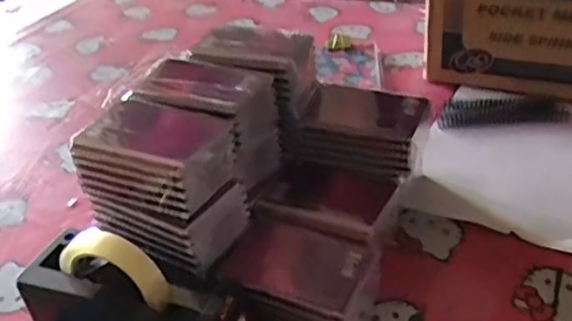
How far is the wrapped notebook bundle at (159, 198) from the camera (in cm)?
59.9
